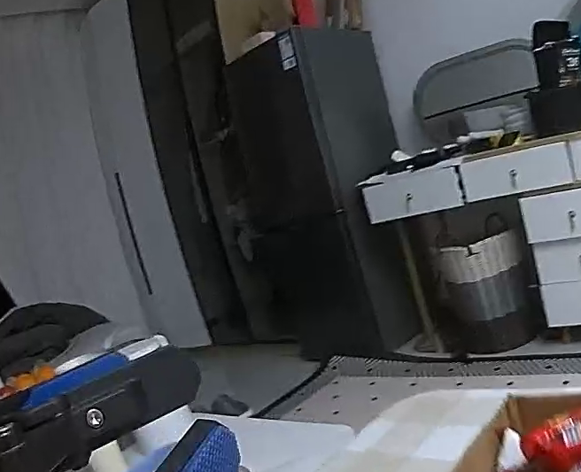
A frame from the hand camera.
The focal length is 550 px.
**Question:** Which of point (43,248) and point (531,310) is at the front, depth-wise?
**Answer:** point (531,310)

**Question:** Can you tell if point (580,452) is closer to the camera than point (19,52)? True or false?
**Answer:** true

**Question:** how far away is point (134,9) from the camera in this shot
(in metres) Round it.
**Answer:** 3.1

